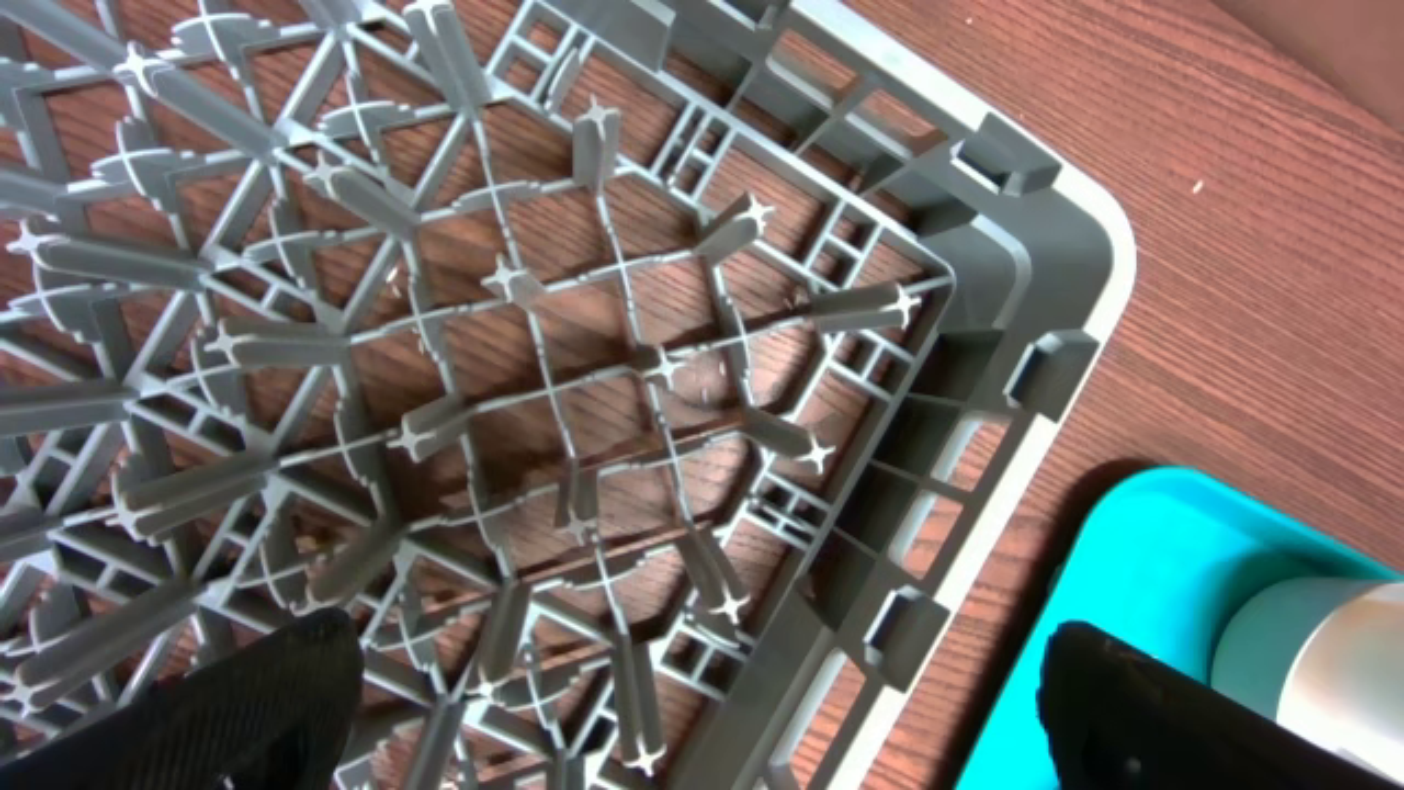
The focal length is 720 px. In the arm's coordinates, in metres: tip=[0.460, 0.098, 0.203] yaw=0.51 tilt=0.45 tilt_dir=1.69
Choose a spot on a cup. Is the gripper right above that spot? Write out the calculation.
Cup: at (1317, 646)
Going straight down, the gripper lands at: (611, 460)
Offset right in the image ~ 0.295 m
Offset up in the image ~ -0.078 m
Image right, in the arm's axes = (cos(yaw), sin(yaw)) = (cos(0.51), sin(0.51)) = (0.873, 0.488)
Image up, in the arm's axes = (-sin(yaw), cos(yaw)) = (-0.488, 0.873)
Move = offset right * image right + offset up * image up = 0.295 * (0.873, 0.488) + (-0.078) * (-0.488, 0.873) = (0.296, 0.076) m
New position = tip + move = (0.460, 0.098) + (0.296, 0.076) = (0.756, 0.174) m
Length of the move = sqrt(0.296**2 + 0.076**2) = 0.306 m
Lined up (within 0.02 m)? 0.306 >= 0.02, so no
